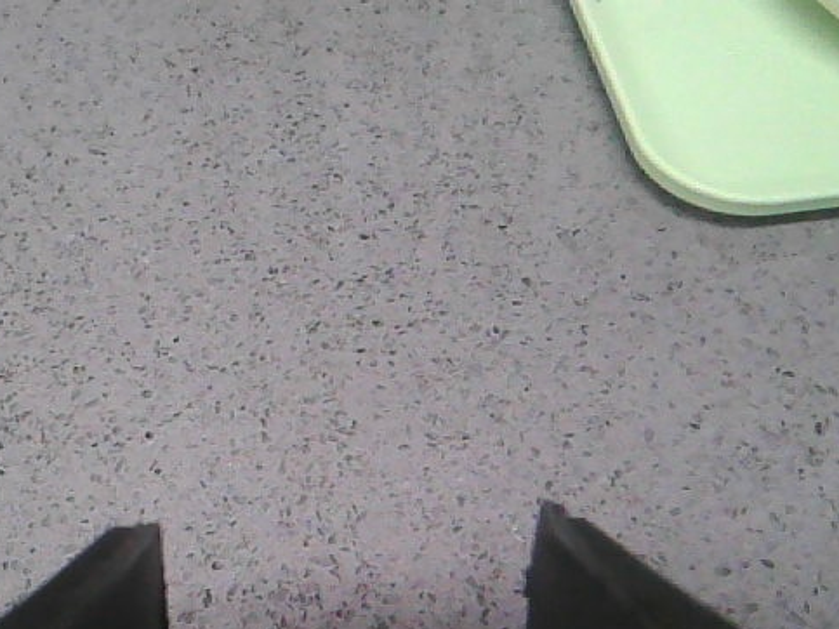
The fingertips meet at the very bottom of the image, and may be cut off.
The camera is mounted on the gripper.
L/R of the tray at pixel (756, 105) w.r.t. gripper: right
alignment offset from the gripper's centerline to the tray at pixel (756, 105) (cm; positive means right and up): [14.8, 5.7]
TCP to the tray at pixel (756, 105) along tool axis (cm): 21.6
